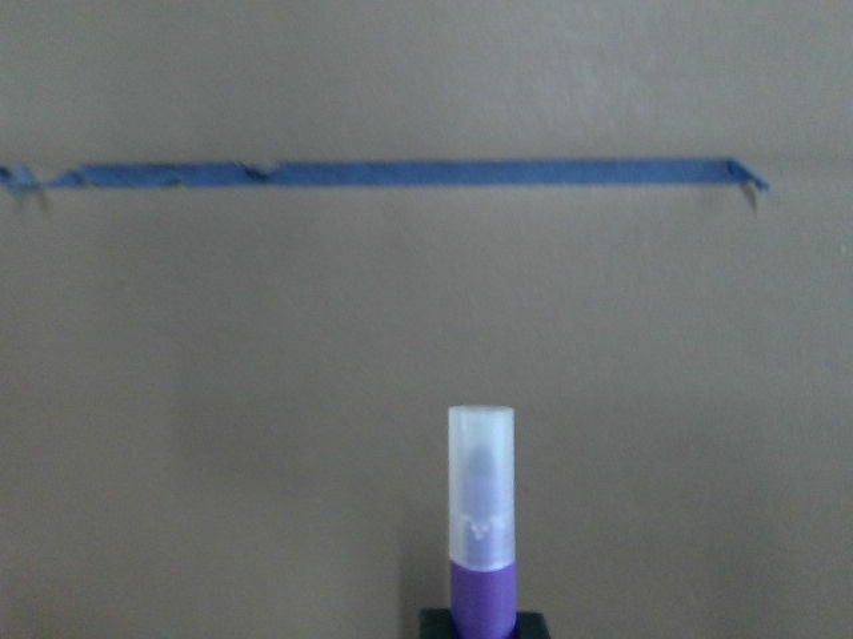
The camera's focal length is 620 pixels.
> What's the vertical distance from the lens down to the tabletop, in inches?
Roughly 8.8 inches
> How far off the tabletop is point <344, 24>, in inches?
Roughly 0.0 inches
